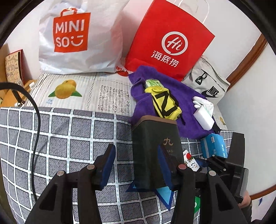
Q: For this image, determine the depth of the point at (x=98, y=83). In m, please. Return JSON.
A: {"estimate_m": 0.260}
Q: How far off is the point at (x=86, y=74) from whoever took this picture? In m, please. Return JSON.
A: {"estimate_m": 0.258}
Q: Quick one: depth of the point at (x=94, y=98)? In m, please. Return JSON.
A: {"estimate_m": 0.233}
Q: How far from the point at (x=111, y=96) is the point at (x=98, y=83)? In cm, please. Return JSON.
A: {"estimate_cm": 5.6}
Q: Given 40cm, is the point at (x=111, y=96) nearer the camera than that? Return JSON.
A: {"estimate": true}
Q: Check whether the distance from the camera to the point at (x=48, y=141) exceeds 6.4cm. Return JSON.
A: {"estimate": true}
